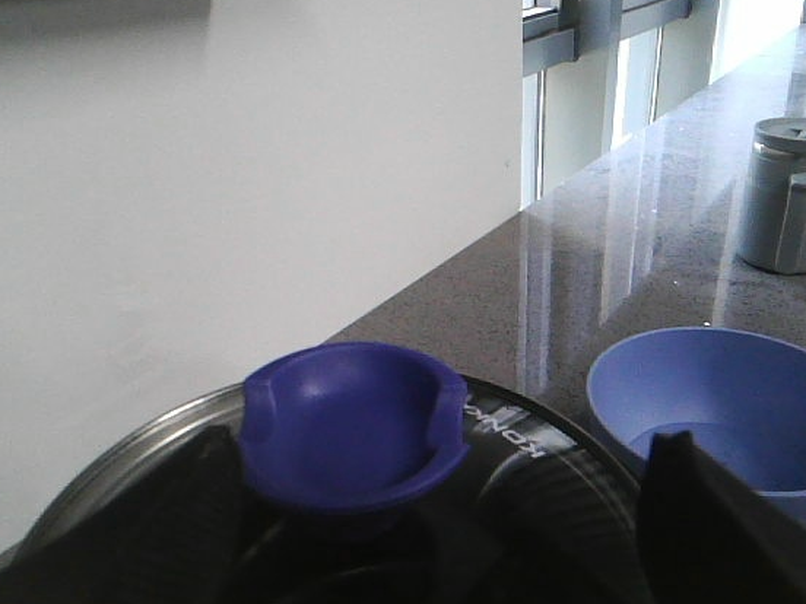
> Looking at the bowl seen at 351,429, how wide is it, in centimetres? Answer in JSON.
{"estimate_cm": 5.2}
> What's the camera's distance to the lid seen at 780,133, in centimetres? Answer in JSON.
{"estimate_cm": 63.6}
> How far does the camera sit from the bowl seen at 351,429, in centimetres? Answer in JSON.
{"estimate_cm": 18.1}
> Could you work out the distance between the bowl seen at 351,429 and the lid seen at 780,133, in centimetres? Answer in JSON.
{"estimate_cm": 57.9}
